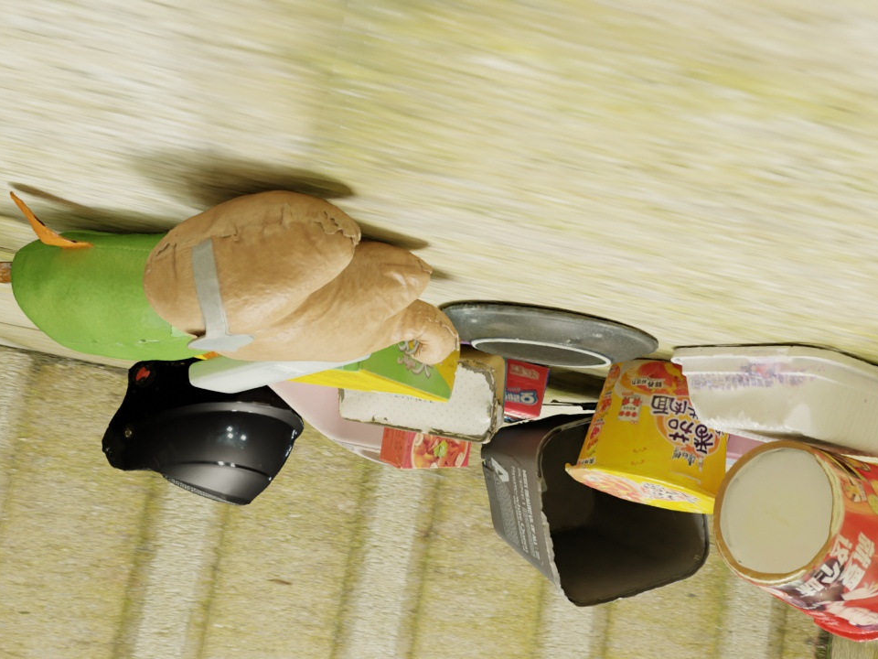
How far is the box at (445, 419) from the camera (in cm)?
85.5
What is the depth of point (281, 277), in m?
0.46
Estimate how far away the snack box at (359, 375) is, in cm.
74.5
